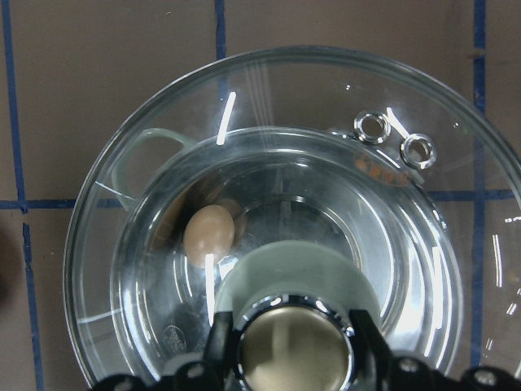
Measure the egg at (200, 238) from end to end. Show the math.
True span: about 4.0 cm
Edges: (183, 245), (233, 226)
Span in pixels = sqrt((233 - 183)^2 + (245 - 226)^2) = 53 px
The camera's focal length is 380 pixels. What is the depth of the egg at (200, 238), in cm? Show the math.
Distance = focal length * true span / span in pixels = 380 * 4.0 / 53 = 28.7 cm
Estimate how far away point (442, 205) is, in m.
0.356
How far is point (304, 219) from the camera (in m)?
0.286
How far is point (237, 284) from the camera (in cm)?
16.1
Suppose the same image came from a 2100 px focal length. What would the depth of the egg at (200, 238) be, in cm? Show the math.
Distance = focal length * true span / span in pixels = 2100 * 4.0 / 53 = 158.5 cm
